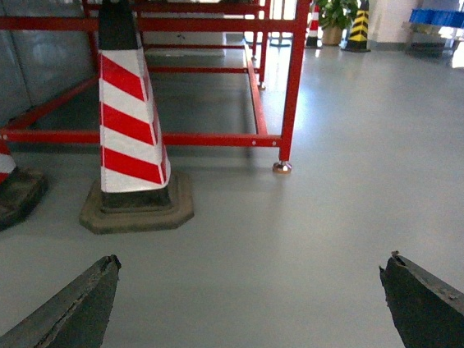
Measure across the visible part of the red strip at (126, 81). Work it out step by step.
True size ≈ 12.5 cm
Edges: (101, 66), (142, 91)
Size in pixels = √((142 − 101)² + (91 − 66)²) = 48 px
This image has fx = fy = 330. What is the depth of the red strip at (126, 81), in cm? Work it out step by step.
Distance = focal length × true size / size in pixels = 330 × 12.5 / 48 = 85.9 cm
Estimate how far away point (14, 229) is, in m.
1.03
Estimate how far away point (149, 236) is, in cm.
100.7
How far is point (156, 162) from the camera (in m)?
1.02
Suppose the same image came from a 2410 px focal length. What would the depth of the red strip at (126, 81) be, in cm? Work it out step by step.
Distance = focal length × true size / size in pixels = 2410 × 12.5 / 48 = 627.6 cm
